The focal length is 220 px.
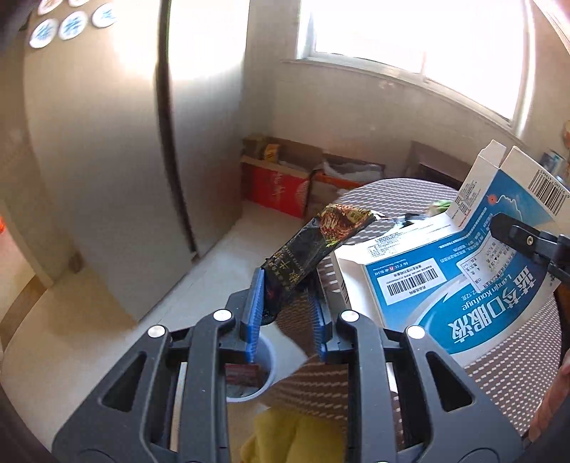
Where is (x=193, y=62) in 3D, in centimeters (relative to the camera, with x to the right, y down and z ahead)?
(-31.8, -54.3, 56.2)

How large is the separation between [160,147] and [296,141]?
0.92 metres

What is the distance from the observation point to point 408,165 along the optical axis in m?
1.00

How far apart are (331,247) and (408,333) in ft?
0.16

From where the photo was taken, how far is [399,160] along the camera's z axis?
112.6cm

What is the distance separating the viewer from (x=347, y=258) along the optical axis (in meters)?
0.15

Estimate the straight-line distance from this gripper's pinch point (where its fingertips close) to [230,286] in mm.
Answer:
940

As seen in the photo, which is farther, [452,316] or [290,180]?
[290,180]

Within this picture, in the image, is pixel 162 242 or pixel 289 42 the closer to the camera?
pixel 162 242

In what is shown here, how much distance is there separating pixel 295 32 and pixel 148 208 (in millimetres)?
1190

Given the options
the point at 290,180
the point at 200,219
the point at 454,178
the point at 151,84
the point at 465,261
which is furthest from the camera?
the point at 290,180

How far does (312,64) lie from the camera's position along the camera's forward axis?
101.2 centimetres

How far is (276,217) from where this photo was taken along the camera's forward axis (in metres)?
1.40

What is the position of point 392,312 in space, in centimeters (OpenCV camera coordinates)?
(6.7, 5.8, 11.8)

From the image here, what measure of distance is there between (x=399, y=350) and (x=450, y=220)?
0.15 metres

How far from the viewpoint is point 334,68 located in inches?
38.50

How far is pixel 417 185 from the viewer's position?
0.42 m

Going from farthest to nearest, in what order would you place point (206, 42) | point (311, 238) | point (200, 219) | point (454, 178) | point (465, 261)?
1. point (200, 219)
2. point (454, 178)
3. point (206, 42)
4. point (465, 261)
5. point (311, 238)

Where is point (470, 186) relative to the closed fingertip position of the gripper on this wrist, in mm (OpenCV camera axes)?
(165, -65, 13)

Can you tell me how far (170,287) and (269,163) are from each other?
86.4cm

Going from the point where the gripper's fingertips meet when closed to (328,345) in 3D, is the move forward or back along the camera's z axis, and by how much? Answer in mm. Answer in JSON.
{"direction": "back", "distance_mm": 62}

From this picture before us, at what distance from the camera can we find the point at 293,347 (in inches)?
31.18

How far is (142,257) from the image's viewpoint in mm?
691

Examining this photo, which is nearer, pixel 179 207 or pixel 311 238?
pixel 311 238

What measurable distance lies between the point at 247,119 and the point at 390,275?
1.49 metres

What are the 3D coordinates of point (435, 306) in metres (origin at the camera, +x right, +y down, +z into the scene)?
(0.102, 0.059, 0.116)

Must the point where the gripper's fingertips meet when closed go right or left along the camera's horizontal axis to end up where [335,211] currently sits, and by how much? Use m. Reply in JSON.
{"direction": "right", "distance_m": 0.023}
